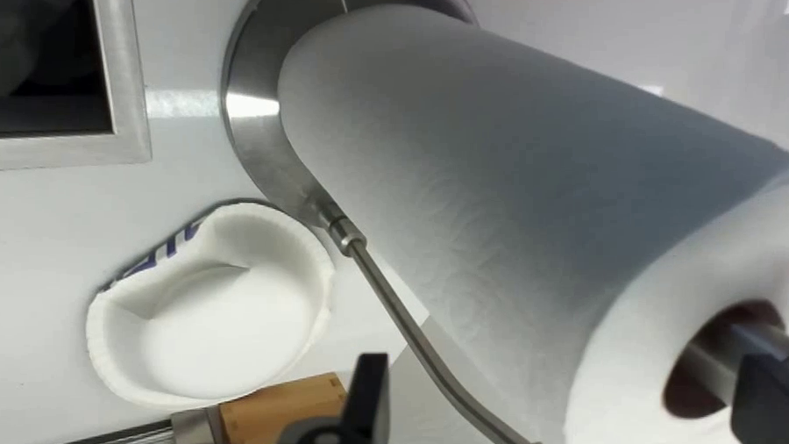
Give your best guess for how wide the paper bowl is.
Answer:
4.4 in
How long is the paper bowl, as best you can tell?
Answer:
6.2 in
The paper bowl — depth?
Answer:
15.3 in
